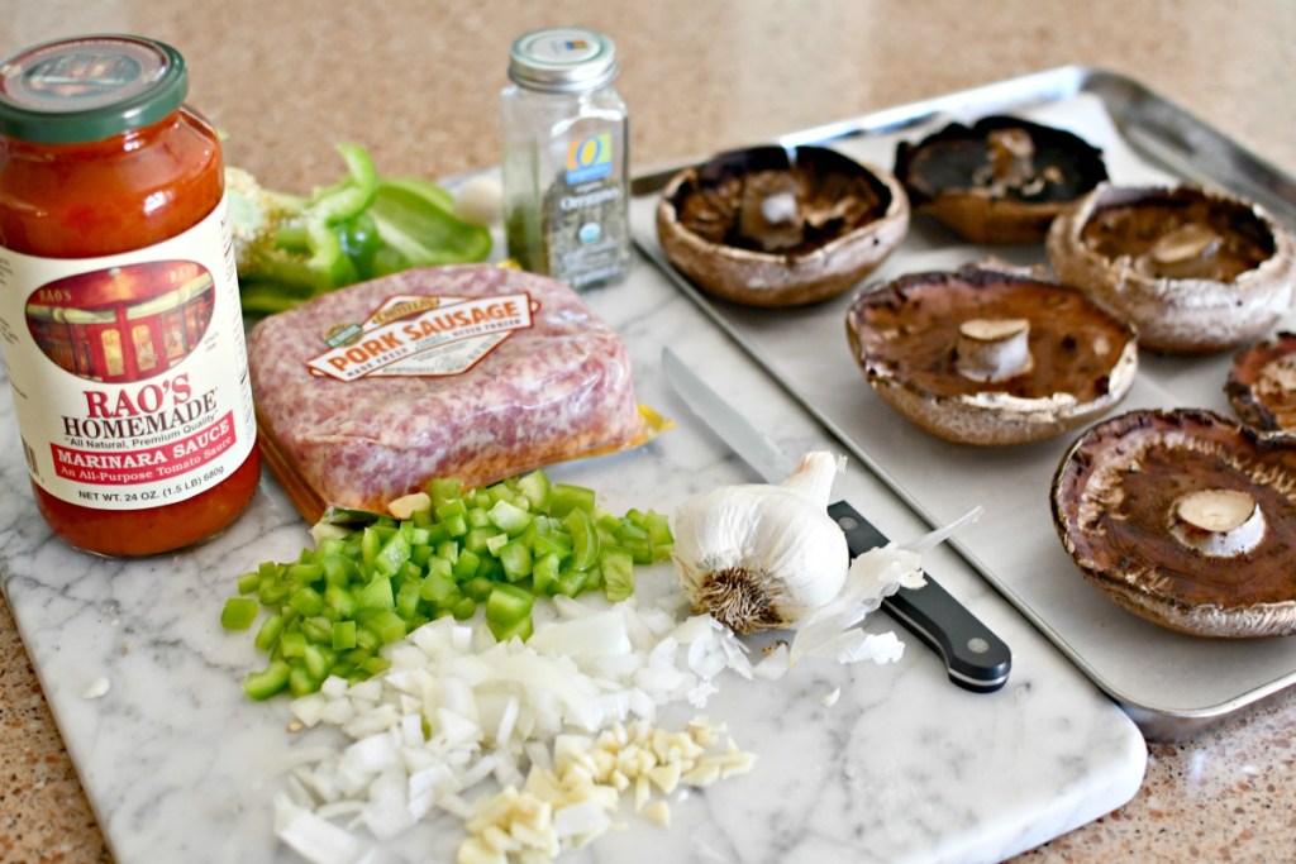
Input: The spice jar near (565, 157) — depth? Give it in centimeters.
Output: ~90.3 centimeters.
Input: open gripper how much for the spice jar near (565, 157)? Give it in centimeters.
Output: ~5.2 centimeters.
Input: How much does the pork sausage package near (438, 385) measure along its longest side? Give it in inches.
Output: ~5.6 inches.
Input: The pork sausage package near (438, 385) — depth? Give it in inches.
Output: ~32.4 inches.
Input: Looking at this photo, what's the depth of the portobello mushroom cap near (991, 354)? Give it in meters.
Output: ~0.862 meters.
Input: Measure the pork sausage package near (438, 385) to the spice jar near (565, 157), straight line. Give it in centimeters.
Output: ~13.3 centimeters.
